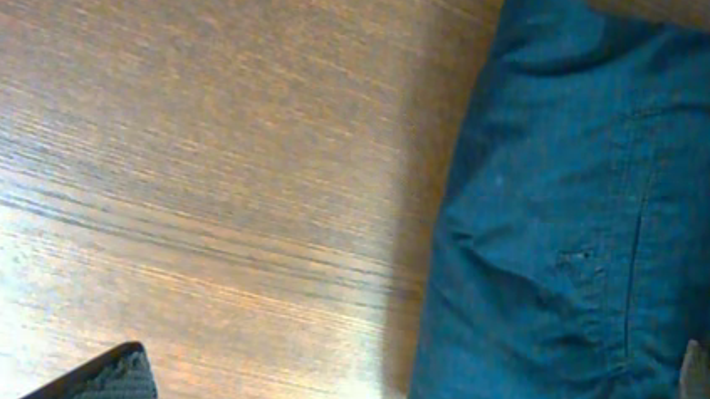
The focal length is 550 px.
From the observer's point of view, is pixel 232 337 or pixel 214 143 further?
pixel 232 337

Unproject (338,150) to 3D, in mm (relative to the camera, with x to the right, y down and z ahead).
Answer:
(-8, -26, 283)

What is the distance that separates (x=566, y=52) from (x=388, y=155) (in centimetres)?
10.3

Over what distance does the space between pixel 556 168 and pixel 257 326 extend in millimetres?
187

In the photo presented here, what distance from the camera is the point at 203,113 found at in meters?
0.273

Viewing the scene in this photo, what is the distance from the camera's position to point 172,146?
27.9 centimetres

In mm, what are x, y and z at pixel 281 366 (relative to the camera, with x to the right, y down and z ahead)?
(-42, 98, 331)

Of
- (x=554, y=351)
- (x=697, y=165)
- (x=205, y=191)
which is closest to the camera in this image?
(x=697, y=165)

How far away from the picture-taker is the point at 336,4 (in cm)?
25.6

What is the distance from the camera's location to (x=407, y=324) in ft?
1.065

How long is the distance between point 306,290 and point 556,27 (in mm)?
191

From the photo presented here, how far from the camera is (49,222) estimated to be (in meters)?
0.291

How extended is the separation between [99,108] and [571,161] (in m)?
0.221

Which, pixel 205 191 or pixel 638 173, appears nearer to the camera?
pixel 638 173

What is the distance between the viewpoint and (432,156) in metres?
0.286

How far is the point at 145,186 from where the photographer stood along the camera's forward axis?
0.286 m

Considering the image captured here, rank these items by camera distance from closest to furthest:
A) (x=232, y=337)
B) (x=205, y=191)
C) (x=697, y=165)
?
(x=697, y=165)
(x=205, y=191)
(x=232, y=337)

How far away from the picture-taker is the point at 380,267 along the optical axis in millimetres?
310

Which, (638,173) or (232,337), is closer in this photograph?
(638,173)

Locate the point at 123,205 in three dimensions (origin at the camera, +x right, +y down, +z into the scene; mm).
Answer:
(-115, 3, 290)

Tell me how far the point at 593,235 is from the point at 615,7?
0.387ft

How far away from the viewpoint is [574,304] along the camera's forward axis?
26.0cm

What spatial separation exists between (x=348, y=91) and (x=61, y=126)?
13.6 cm
